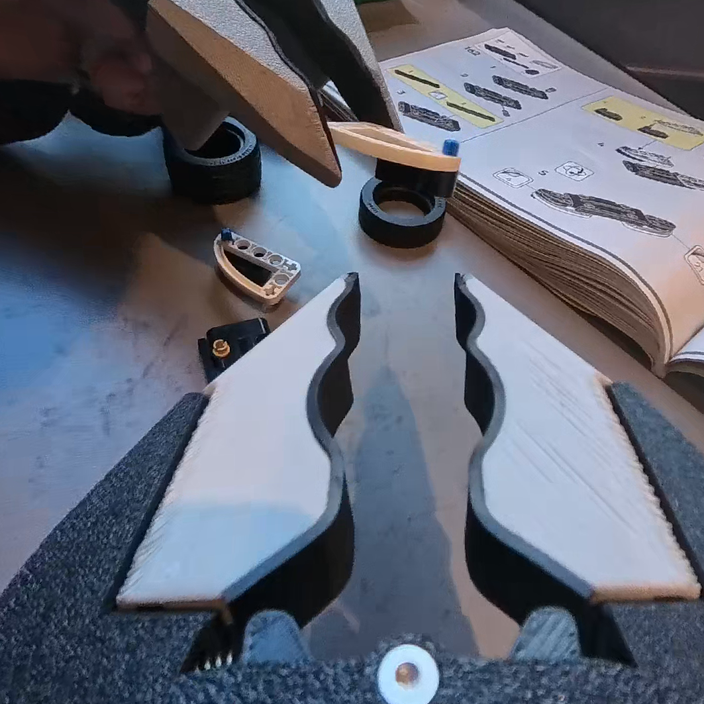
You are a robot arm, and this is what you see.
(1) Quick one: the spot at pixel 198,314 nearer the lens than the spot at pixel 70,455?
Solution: No
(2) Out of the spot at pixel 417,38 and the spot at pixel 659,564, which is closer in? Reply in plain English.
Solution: Pretty sure it's the spot at pixel 659,564.
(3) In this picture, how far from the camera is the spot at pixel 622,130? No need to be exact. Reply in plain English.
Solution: It's roughly 30 centimeters from the lens.
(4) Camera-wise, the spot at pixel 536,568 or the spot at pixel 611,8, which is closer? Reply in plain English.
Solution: The spot at pixel 536,568, it seems.
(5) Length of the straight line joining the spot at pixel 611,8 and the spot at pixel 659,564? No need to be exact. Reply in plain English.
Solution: approx 46 centimeters
